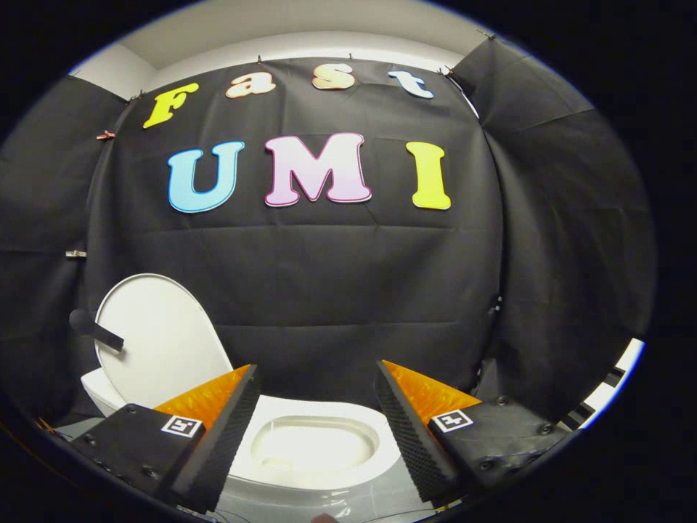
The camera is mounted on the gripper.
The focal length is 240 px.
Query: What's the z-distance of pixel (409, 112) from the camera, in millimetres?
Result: 814 millimetres.
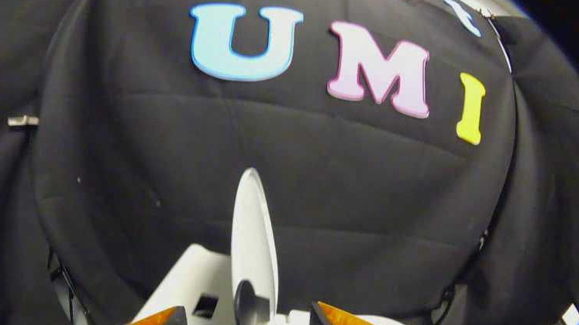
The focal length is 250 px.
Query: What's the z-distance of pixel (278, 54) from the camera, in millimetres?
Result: 687 millimetres.
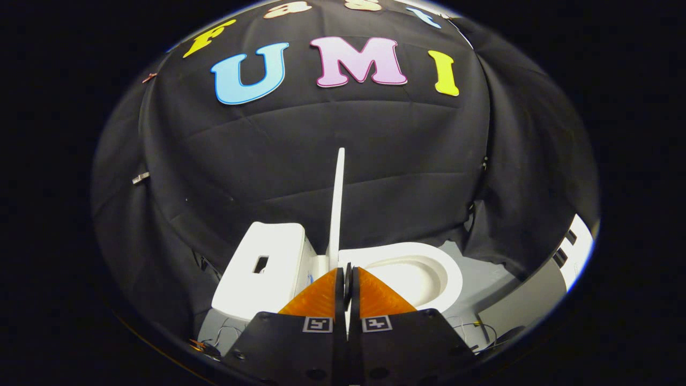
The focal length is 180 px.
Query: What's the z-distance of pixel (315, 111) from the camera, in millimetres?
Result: 556 millimetres.
